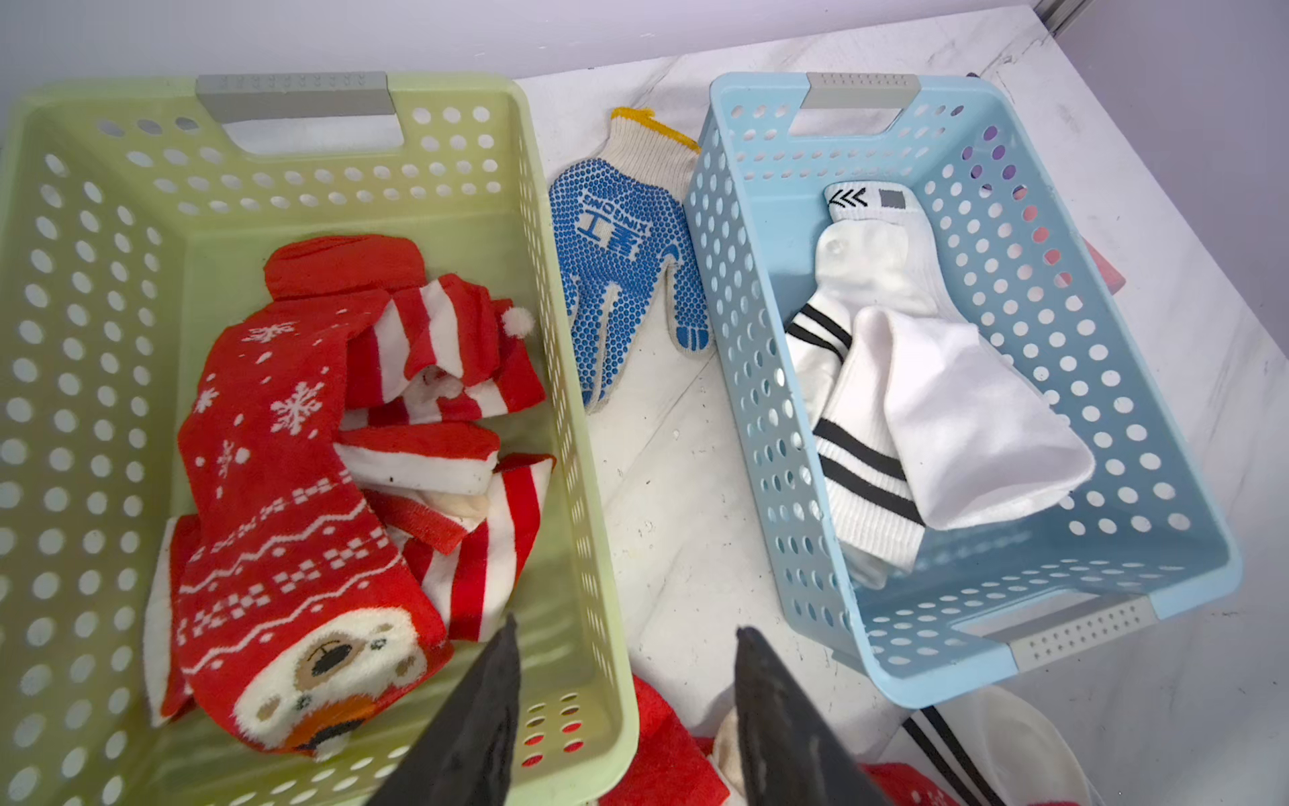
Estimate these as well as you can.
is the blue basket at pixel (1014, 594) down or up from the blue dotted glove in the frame Down.
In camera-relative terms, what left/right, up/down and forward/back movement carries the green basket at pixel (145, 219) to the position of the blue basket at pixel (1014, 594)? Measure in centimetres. Right 45.2cm, down 18.2cm, forward 0.1cm.
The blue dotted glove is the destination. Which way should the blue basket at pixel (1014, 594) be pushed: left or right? Left.
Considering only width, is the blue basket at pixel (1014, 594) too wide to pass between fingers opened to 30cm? No.
